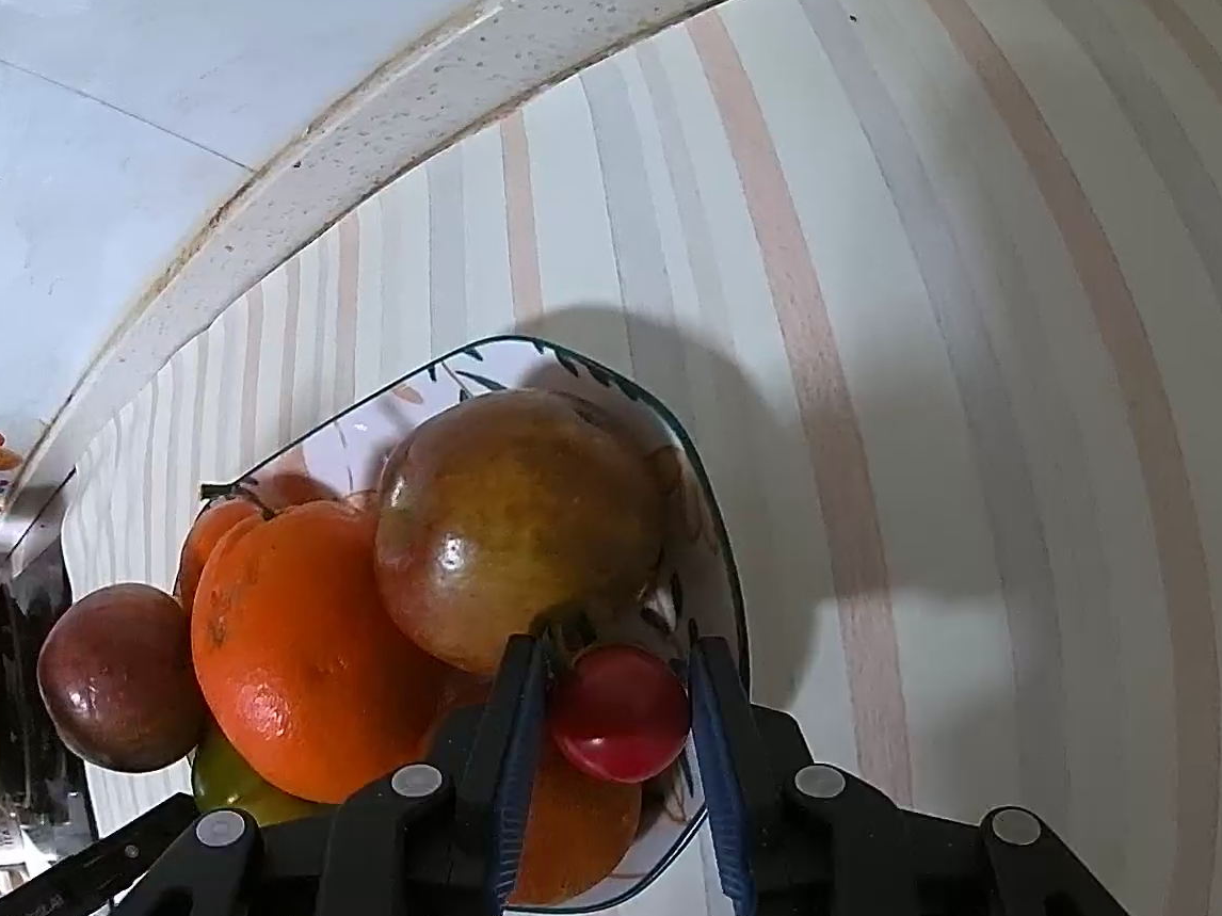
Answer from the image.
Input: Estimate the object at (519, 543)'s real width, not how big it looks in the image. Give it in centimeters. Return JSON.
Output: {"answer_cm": 6.5}
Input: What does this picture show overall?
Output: A black gripper reaches around a small red round item over a patterned dish of assorted fruit on a striped surface.
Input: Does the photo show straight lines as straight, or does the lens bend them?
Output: The lens bends them, so lines that should be straight look curved, as in a wide-angle view.
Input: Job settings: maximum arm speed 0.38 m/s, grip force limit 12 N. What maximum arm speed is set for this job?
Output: 0.38 m/s
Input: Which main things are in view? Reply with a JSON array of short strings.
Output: ["gripper", "small red round item", "large brownish-red round fruit", "orange fruit", "dark purple round fruit", "green item", "patterned dish", "striped surface"]
